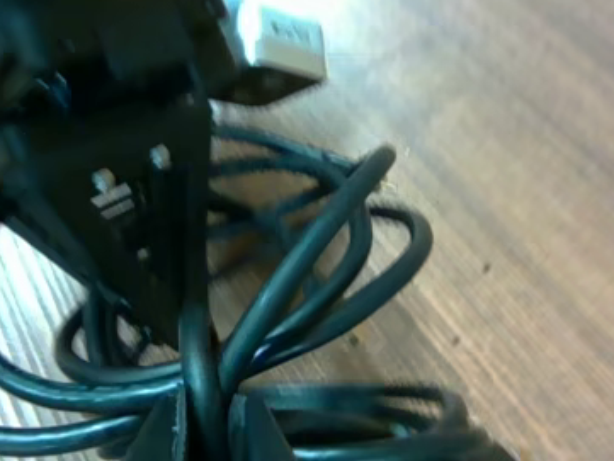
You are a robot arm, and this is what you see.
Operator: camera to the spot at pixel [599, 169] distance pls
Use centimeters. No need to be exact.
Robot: 27 cm
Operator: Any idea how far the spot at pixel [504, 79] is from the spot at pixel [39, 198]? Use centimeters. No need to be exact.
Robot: 24 cm
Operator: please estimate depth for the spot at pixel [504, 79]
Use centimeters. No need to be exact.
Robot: 29 cm
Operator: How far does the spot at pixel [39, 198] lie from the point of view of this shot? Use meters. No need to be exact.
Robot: 0.14 m
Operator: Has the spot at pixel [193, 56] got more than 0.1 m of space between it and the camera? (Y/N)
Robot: Y
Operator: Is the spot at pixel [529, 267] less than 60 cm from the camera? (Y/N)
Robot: Y
